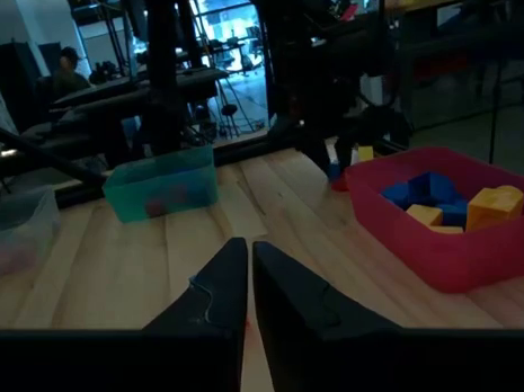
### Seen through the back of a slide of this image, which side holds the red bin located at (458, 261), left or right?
Left

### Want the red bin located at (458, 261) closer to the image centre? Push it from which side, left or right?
Right

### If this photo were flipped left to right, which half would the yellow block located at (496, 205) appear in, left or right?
Left

